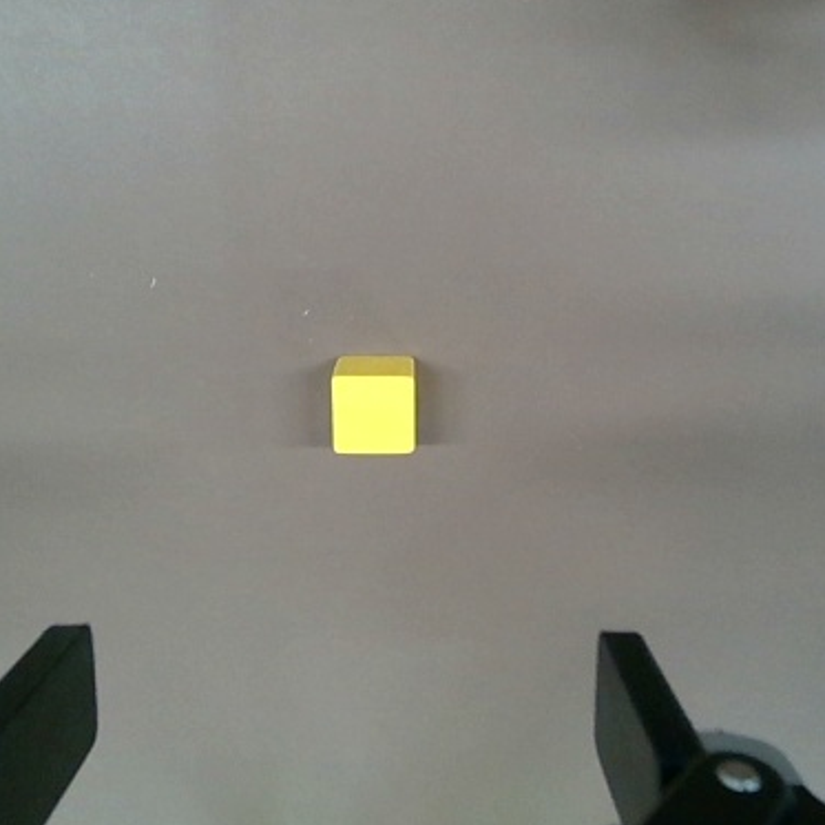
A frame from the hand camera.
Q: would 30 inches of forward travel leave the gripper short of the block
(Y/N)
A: N
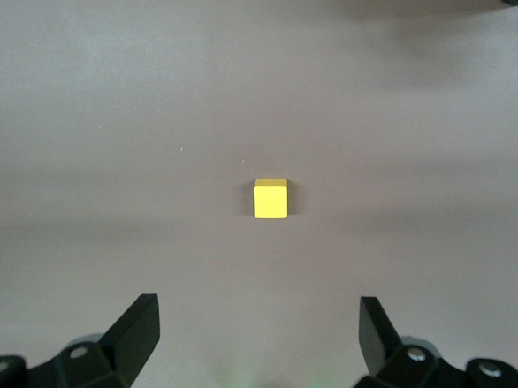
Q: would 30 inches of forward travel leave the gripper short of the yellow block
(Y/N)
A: N
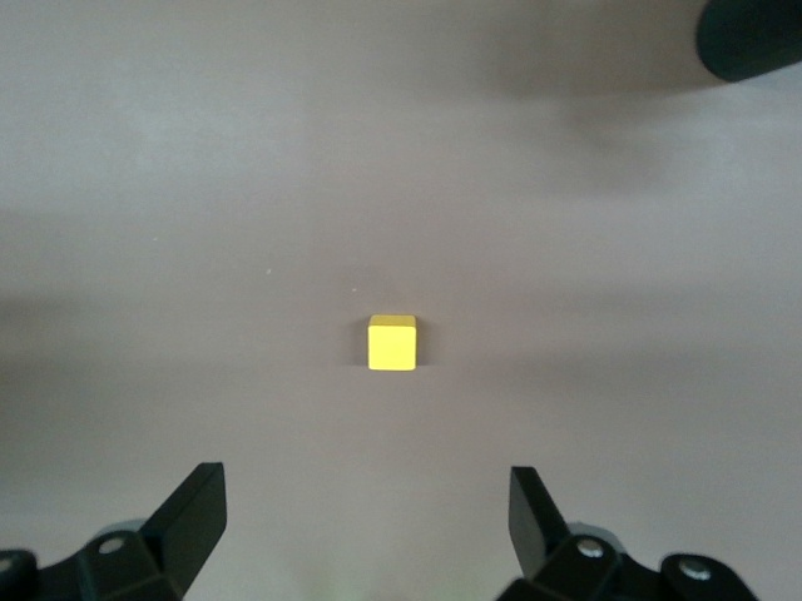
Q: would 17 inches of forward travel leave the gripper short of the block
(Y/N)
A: N
